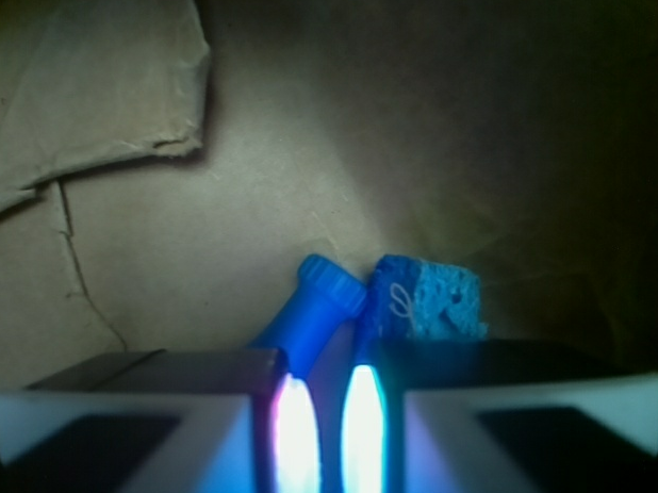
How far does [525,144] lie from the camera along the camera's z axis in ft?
0.30

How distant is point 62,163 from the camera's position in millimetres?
79

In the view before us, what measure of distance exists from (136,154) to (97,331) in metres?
0.04

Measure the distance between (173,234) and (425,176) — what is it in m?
0.07

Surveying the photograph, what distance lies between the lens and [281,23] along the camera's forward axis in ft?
0.28

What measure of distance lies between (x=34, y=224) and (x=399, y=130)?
0.09 meters

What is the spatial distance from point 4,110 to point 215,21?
0.06 metres

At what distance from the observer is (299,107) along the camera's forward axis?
0.09 meters

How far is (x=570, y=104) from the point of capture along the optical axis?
0.09 metres

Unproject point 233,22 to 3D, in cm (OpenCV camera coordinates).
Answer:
(-2.4, -5.6, 8.4)

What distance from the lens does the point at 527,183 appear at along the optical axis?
0.09 metres

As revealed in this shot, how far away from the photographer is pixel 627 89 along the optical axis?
9.3 cm

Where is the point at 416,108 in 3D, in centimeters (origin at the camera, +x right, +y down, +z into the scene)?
(2.2, -3.5, 8.8)

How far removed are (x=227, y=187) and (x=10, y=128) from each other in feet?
0.19

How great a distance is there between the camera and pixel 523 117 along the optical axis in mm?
90

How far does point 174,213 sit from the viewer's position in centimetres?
8.5

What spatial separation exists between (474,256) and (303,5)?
0.250 ft

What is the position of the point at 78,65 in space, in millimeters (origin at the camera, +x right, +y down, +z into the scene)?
(-62, -45, 79)
